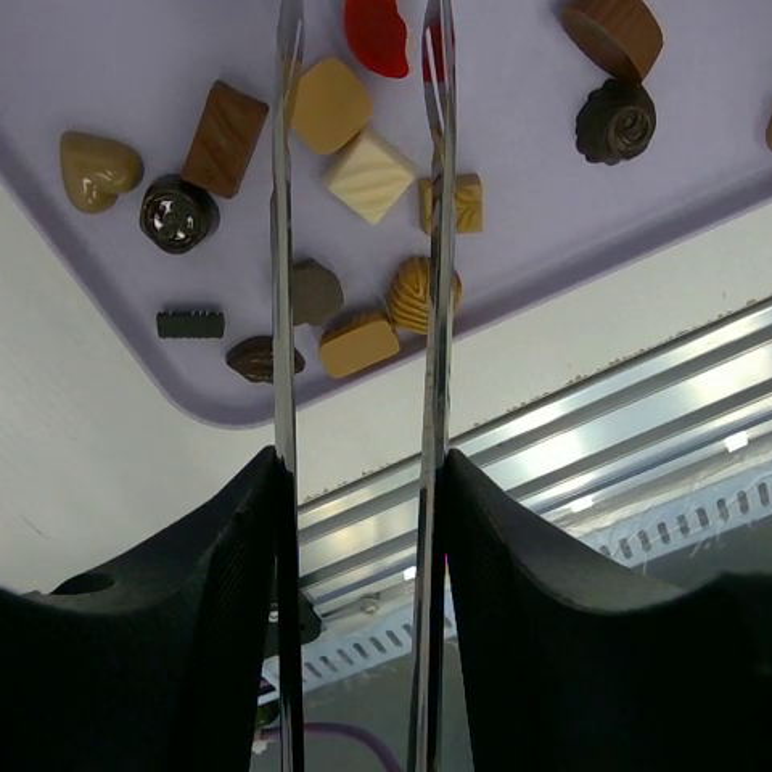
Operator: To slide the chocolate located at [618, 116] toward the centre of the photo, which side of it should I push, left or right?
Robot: right
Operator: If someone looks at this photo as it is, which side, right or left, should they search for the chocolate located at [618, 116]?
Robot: right
